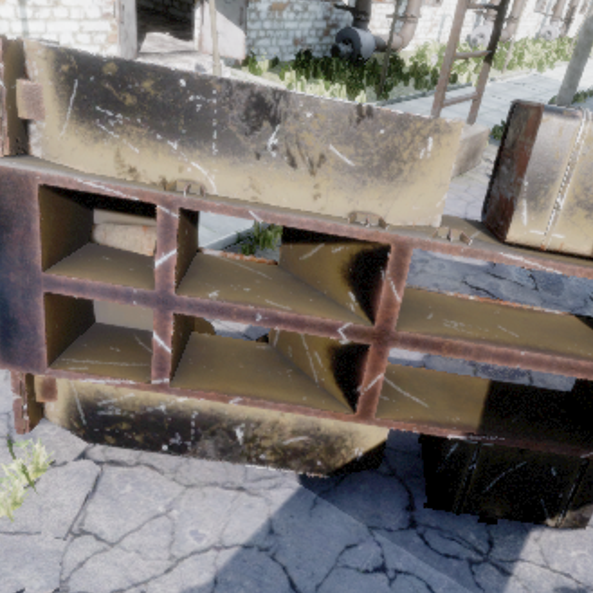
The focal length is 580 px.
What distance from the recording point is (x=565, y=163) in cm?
355

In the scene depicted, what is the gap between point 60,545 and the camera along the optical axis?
4.00 meters

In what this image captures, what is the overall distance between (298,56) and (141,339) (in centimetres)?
1760

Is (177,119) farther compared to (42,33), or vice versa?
(42,33)

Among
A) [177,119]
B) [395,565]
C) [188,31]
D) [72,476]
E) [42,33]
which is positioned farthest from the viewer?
[188,31]

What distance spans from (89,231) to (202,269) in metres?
0.92

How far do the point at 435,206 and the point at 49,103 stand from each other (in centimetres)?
255

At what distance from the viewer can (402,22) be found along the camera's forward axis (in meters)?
25.8

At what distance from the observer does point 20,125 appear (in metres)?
3.97

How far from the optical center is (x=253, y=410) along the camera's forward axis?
438 cm

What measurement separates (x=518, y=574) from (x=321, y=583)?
60.5 inches

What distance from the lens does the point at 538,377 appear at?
6382 mm

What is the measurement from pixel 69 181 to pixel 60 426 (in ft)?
6.93

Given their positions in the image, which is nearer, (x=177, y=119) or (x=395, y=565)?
(x=177, y=119)

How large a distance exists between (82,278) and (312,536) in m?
2.47

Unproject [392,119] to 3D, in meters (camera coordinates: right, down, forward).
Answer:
(0.60, -1.06, 3.59)

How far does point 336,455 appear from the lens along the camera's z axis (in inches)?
176

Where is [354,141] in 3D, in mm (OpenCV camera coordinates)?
(373, -941, 3657)

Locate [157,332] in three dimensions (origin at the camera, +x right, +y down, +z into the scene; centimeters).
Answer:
(-92, 26, 398)

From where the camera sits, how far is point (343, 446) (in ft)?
14.7

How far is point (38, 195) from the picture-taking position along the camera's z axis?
12.2 feet

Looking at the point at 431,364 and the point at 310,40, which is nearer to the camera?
the point at 431,364

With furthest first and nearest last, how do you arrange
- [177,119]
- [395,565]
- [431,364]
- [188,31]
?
1. [188,31]
2. [431,364]
3. [395,565]
4. [177,119]
